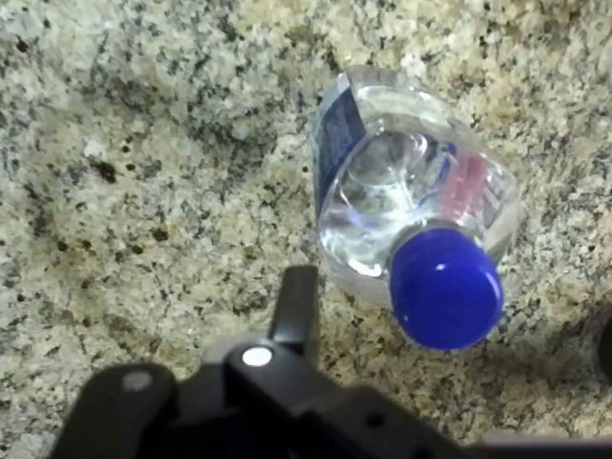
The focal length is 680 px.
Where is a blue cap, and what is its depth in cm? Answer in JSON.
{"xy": [443, 276], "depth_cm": 18.1}
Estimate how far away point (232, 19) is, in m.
0.32
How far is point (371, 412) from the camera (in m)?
0.09
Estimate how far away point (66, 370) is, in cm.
38.0
